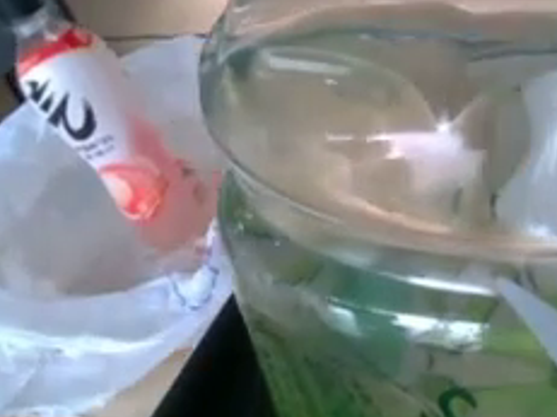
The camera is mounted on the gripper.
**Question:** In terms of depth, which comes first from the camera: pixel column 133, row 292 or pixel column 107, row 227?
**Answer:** pixel column 133, row 292

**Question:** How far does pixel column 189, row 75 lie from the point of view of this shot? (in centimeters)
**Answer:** around 67.5 cm

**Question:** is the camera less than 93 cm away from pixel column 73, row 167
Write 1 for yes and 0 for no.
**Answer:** 1

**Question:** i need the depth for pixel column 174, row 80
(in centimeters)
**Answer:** around 67.6 cm

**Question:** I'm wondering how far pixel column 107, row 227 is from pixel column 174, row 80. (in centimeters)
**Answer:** around 13.5 cm

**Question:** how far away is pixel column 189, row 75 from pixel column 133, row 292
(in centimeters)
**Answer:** around 20.3 cm

